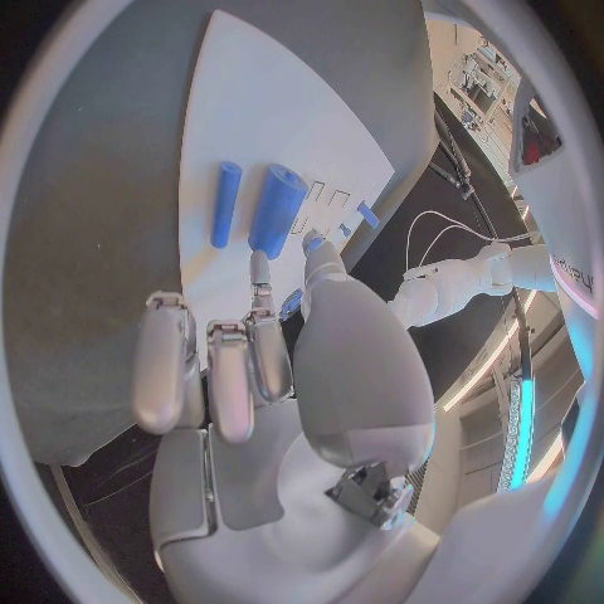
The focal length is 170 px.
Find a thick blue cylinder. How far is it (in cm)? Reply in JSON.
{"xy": [283, 191], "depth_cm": 10.7}
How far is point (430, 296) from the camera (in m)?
0.30
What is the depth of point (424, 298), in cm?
30.9
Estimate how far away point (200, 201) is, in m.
0.10
